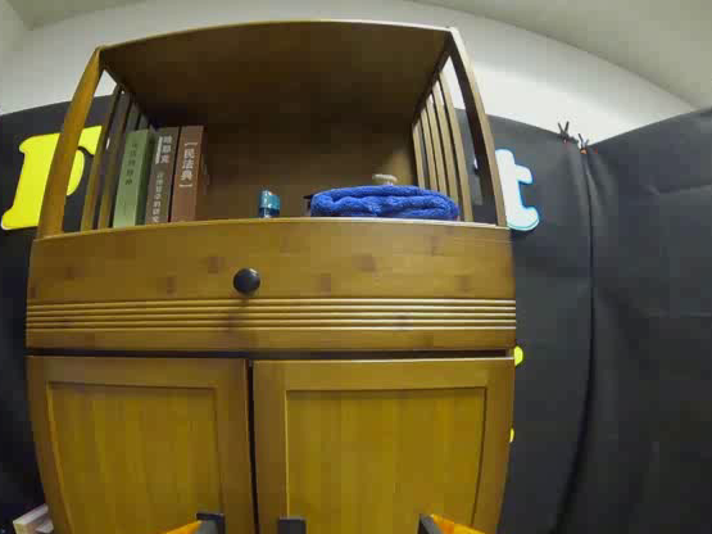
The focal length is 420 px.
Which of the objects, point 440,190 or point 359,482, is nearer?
point 359,482

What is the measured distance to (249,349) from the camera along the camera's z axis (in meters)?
0.376

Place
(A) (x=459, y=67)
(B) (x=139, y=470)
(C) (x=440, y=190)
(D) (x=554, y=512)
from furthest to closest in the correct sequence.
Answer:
(D) (x=554, y=512)
(C) (x=440, y=190)
(A) (x=459, y=67)
(B) (x=139, y=470)

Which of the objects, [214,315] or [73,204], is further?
[73,204]

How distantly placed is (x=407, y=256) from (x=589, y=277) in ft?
3.125

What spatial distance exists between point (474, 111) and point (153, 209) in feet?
1.656

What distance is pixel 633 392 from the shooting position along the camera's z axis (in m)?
0.884

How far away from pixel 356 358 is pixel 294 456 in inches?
5.07

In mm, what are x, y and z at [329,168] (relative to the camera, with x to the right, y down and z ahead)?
(-51, -233, 831)

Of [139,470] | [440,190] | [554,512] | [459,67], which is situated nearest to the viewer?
[139,470]

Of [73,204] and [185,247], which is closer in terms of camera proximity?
[185,247]

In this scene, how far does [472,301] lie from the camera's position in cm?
41.6

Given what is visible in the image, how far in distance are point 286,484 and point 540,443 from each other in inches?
36.04

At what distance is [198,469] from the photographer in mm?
346

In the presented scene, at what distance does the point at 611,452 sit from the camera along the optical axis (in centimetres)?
88.3

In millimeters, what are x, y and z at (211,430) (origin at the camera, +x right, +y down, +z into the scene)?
(-144, 181, 357)

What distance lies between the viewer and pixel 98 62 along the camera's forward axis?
475 millimetres

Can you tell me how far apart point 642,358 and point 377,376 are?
0.912 metres

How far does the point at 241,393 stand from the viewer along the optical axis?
369mm

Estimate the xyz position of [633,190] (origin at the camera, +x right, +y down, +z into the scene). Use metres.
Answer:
(0.822, -0.298, 1.008)

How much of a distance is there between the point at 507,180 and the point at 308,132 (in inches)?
23.25

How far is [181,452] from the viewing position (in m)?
0.347

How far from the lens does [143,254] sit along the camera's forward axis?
0.389 metres
